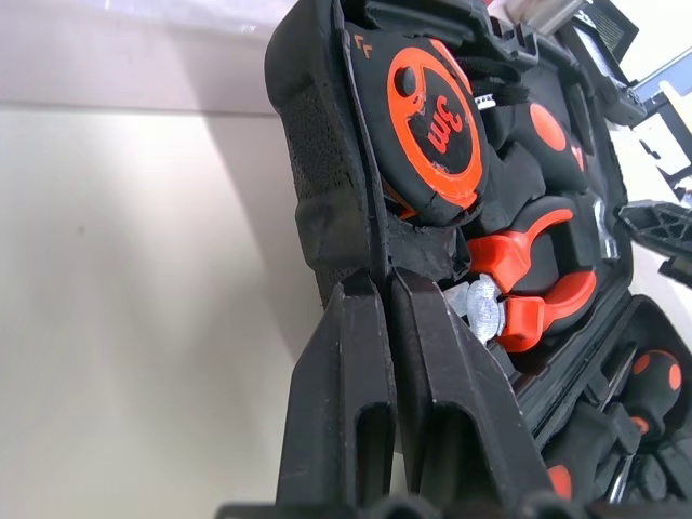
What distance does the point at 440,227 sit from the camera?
13.1 centimetres

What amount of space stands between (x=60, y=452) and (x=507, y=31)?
20.5cm

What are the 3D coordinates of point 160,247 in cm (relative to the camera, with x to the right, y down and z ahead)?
(-5.1, -0.4, 11.9)

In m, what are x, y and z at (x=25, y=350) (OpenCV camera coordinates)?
(-0.070, 0.020, 0.092)

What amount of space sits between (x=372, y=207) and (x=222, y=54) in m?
0.10

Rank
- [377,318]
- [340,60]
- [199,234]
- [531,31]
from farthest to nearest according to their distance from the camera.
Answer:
[531,31] → [199,234] → [340,60] → [377,318]

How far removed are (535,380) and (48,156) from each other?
0.596ft

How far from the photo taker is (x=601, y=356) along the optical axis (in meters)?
0.21

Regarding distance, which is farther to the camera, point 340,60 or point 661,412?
point 661,412

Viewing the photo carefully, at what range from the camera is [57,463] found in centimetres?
8.8

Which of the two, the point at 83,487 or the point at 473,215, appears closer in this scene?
the point at 83,487

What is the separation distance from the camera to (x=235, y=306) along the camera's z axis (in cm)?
12.5

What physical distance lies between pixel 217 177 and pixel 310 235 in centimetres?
5.0

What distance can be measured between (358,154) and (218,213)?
55 millimetres

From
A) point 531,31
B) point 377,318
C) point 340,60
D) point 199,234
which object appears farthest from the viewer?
point 531,31

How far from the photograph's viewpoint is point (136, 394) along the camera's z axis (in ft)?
0.33

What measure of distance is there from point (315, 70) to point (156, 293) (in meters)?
0.07

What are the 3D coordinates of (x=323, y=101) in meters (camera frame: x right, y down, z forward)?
(-0.004, -0.037, 0.099)

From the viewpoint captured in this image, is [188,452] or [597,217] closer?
[188,452]

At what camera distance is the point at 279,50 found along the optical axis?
106 millimetres

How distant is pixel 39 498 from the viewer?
84 mm

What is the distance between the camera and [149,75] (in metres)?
0.14

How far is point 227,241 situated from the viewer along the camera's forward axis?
13.2cm
